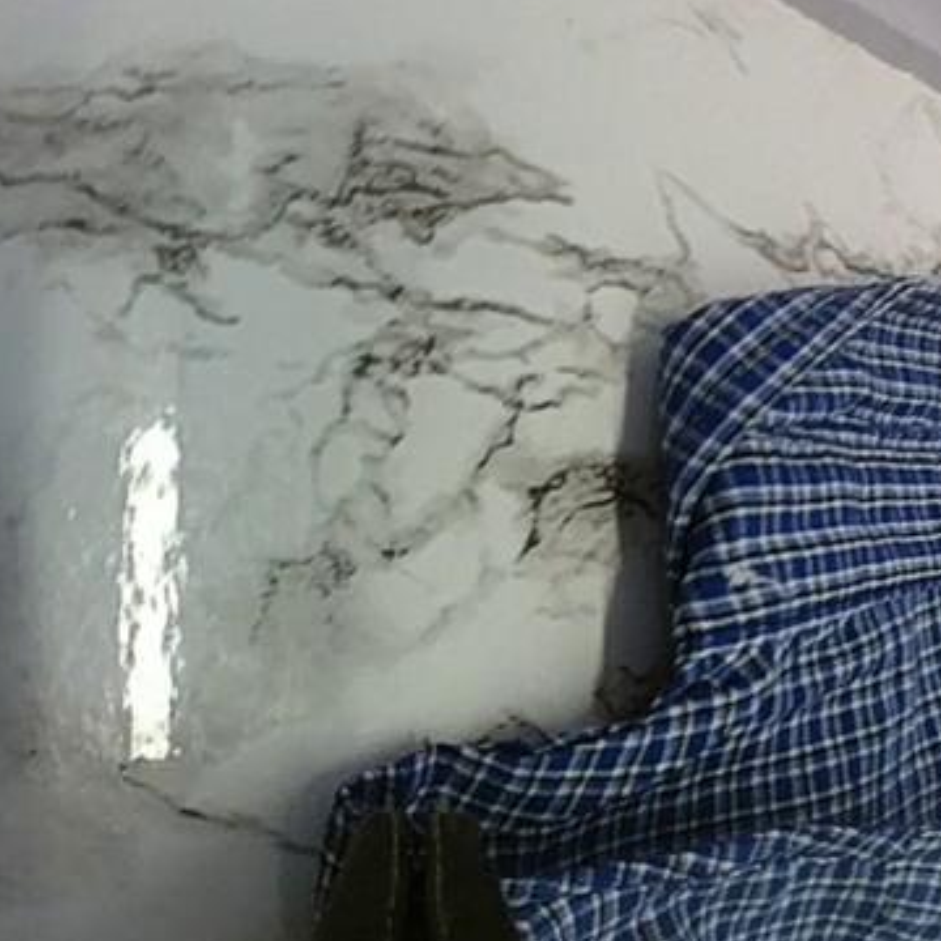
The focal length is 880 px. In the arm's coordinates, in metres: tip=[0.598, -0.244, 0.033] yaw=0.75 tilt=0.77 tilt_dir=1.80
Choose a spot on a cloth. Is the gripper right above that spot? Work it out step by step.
Cloth: at (926, 764)
Where the gripper would land: (357, 813)
Offset right in the picture ≈ 0.114 m
Offset up in the picture ≈ -0.011 m, after correcting for the viewing angle (in raw pixels, the point is above the landing spot)
Picture right, in the arm's axes = (cos(yaw), sin(yaw)) = (cos(0.75), sin(0.75)) = (0.732, 0.682)
Picture up, in the arm's axes = (-sin(yaw), cos(yaw)) = (-0.682, 0.732)
Move = offset right × picture right + offset up × picture up = 0.114 × (0.732, 0.682) + (-0.011) × (-0.682, 0.732) = (0.091, 0.070) m
Goal = tip + move = (0.598, -0.244) + (0.091, 0.070) = (0.689, -0.174) m
Distance to move = √(0.091² + 0.070²) = 0.115 m
Lined up (within 0.02 m)? 0.115 ≥ 0.02, so no
